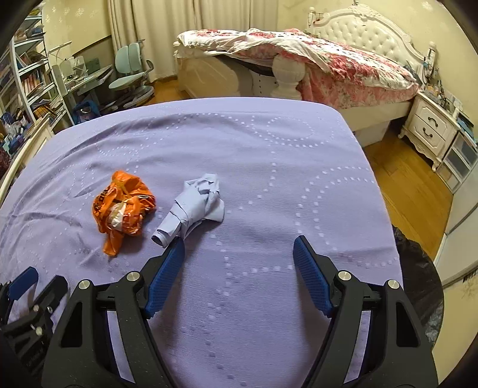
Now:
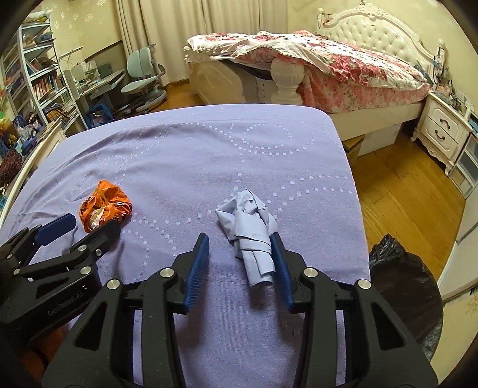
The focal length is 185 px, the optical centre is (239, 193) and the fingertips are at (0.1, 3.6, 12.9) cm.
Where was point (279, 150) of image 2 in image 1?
[305, 142]
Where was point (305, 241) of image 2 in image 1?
[348, 227]
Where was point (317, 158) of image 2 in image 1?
[340, 151]
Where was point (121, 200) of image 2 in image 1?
[143, 193]
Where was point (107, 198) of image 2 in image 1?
[128, 190]
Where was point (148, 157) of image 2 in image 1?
[163, 147]
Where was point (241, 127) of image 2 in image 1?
[262, 119]
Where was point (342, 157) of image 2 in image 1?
[359, 151]
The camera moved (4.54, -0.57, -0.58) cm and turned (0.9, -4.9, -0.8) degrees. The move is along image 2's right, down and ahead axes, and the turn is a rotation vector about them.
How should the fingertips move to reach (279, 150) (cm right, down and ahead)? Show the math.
In image 1: (305, 142)
Lens distortion: too large to triangulate
Depth by eye ≈ 18.3 cm
Right of the camera ≈ 4.1 cm
Down from the camera ≈ -4.4 cm
Offset = (right, down, depth) − fingertips = (4.1, -4.4, 18.3) − (0.1, 3.6, 12.9) = (4.0, -8.0, 5.4) cm
Between the fingers? no
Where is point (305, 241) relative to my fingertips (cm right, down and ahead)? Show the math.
In image 1: (348, 227)
Lens distortion: too large to triangulate
Depth by eye ≈ 11.9 cm
Right of the camera ≈ 4.5 cm
Down from the camera ≈ 3.4 cm
Offset = (right, down, depth) − fingertips = (4.5, 3.4, 11.9) − (0.1, 3.6, 12.9) = (4.4, -0.2, -1.0) cm
Between the fingers? maybe
